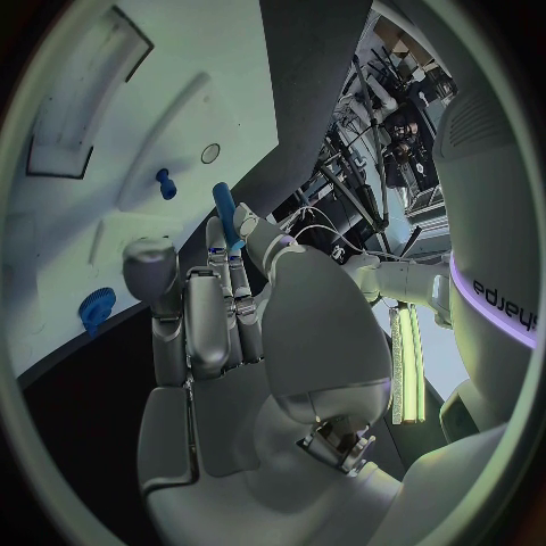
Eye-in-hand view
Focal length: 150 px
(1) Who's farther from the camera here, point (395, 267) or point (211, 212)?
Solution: Point (395, 267).
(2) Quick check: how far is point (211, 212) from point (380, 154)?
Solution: About 67.0 cm.
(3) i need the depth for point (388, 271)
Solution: About 35.6 cm.
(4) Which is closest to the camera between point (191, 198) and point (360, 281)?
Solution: Point (191, 198).
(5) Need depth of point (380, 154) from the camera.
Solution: About 45.5 cm.
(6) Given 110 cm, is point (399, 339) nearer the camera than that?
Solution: Yes.
